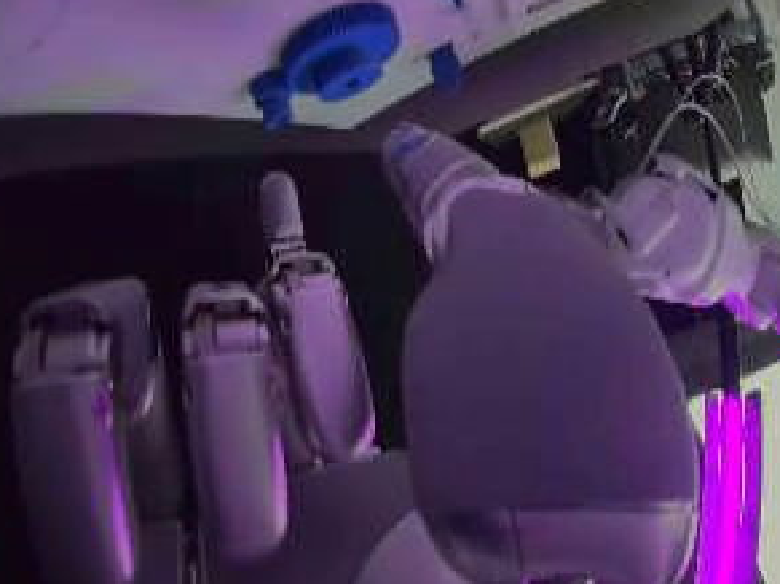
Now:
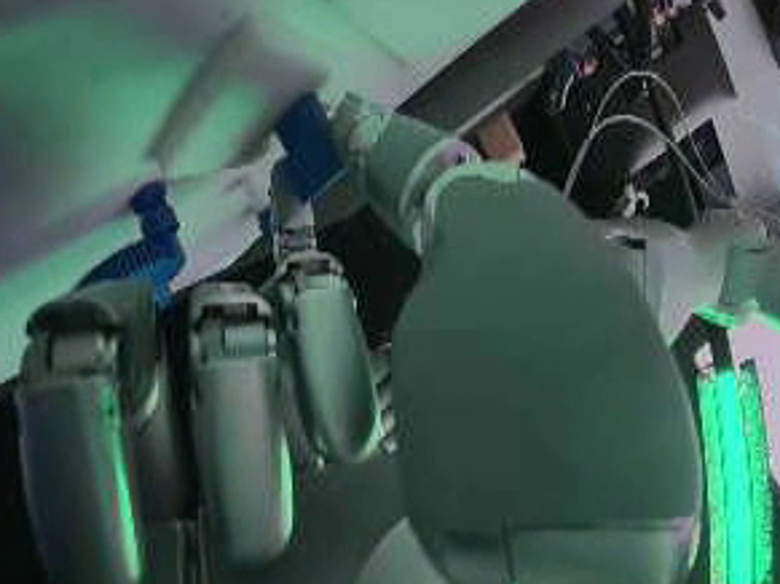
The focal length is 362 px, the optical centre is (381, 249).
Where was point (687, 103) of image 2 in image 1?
[727, 152]
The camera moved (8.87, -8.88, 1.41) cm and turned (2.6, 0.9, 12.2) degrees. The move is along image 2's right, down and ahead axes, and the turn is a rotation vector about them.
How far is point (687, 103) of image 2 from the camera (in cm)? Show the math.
In image 1: (727, 152)
Lens distortion: too large to triangulate
Estimated depth ≈ 103.4 cm
